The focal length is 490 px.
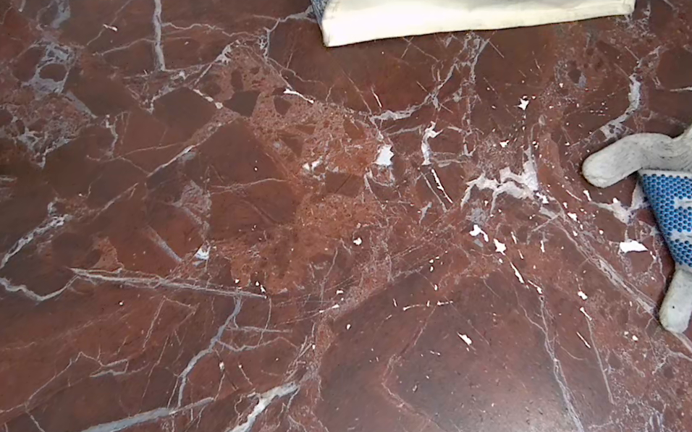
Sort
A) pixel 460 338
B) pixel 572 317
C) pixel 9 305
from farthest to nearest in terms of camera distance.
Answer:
pixel 572 317 → pixel 460 338 → pixel 9 305

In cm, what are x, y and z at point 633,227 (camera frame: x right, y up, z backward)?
(26.8, -0.9, -46.8)

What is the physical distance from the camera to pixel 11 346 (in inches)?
12.71

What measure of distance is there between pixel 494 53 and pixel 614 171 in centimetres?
15.6

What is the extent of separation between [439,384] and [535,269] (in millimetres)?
130

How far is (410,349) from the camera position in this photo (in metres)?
0.39

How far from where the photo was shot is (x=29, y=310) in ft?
1.09

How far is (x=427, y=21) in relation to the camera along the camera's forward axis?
0.47m

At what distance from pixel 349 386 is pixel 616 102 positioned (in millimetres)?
384

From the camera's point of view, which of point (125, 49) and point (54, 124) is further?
point (125, 49)

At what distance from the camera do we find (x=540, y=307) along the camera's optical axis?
423 millimetres

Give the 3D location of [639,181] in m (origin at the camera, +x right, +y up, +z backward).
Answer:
(0.283, 0.032, -0.485)

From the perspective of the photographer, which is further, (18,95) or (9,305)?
(18,95)

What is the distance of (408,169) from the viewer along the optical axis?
1.413ft

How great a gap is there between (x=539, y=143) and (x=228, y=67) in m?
0.30

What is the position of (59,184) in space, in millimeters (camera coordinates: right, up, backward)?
(-217, 22, -359)

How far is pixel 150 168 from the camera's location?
0.38 meters

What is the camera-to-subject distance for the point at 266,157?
0.40 m

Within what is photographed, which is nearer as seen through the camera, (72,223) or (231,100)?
(72,223)

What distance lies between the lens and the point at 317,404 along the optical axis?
35.9 centimetres

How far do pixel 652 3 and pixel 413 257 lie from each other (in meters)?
0.42

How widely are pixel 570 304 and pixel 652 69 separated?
27.8 centimetres

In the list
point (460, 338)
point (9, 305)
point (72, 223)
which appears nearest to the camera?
point (9, 305)
